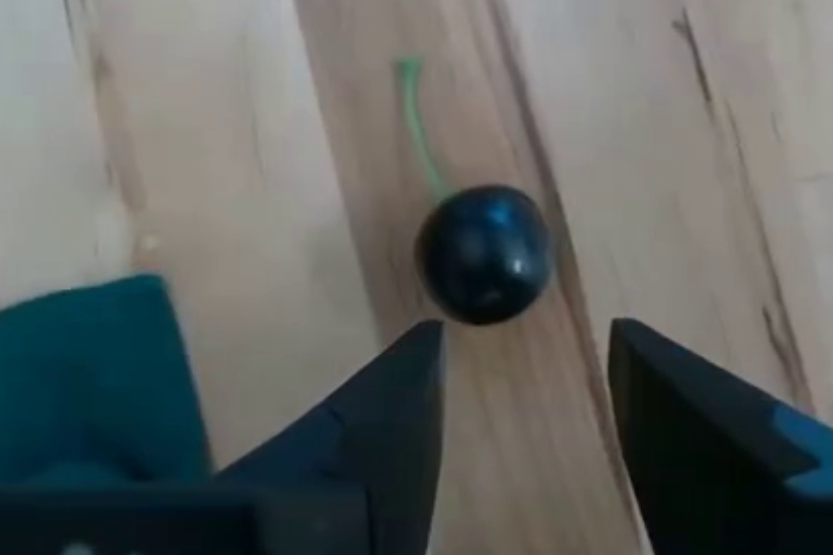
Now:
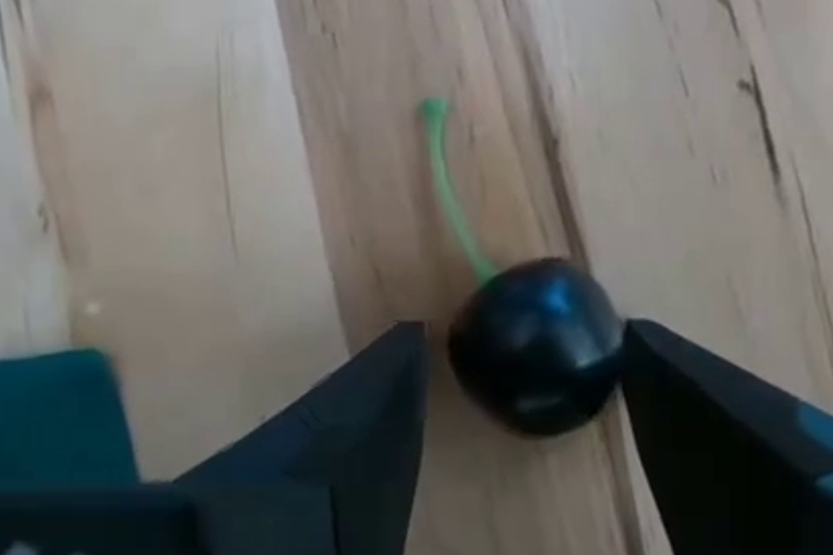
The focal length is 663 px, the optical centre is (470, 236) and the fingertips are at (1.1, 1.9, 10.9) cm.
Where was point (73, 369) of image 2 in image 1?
[136, 293]
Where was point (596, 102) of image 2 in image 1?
[556, 50]
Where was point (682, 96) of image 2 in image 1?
[625, 37]
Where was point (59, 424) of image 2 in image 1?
[128, 333]
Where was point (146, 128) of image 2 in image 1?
[189, 90]
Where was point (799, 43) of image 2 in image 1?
out of view
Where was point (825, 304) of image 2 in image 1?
[754, 204]
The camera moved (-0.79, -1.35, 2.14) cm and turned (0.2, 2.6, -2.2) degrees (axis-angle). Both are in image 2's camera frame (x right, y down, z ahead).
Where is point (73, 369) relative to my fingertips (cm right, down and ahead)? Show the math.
In image 1: (136, 293)
Lens distortion: small
Without the rotation = (136, 293) rotated by (-0.2, -2.6, 2.2) degrees = (95, 283)
Shift in y = 283 - 369 = -86 px
Pixels from centre = 283 - 236 = 47 px
Depth = (focal length * move down - pixels from centre * move ahead) / shift = (663 * (-1.35) - 47 * 2.14) / (-86) = (-895.05 - 100.58) / (-86) = -995.63 / (-86) = 11.6 cm
Right of the camera = (x - centre x) * depth / focal length = (73 - 470) * 11.6 / 663 = -6.9 cm
Down from the camera = (y - centre y) * depth / focal length = (369 - 236) * 11.6 / 663 = 2.3 cm
From the fingertips = (right, down, depth) - fingertips = (-6.9, 2.3, 11.6) - (1.1, 1.9, 10.9) = (-8.0, 0.4, 0.7) cm
Between the fingers? no
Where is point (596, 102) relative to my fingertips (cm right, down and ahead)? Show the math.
In image 1: (556, 50)
Lens distortion: small
Without the rotation = (556, 50) rotated by (-0.2, -2.6, 2.2) degrees = (532, 56)
Shift in x = 532 - 596 = -64 px
Pixels from centre = 532 - 470 = 62 px
Depth = (focal length * move right - pixels from centre * move ahead) / shift = (663 * (-0.79) - 62 * 2.14) / (-64) = (-523.77 - 132.68) / (-64) = -656.45 / (-64) = 10.3 cm
Right of the camera = (x - centre x) * depth / focal length = (596 - 470) * 10.3 / 663 = 2.0 cm
Down from the camera = (y - centre y) * depth / focal length = (102 - 236) * 10.3 / 663 = -2.1 cm
From the fingertips = (right, down, depth) - fingertips = (2.0, -2.1, 10.3) - (1.1, 1.9, 10.9) = (0.9, -4.0, -0.6) cm
Between the fingers? no
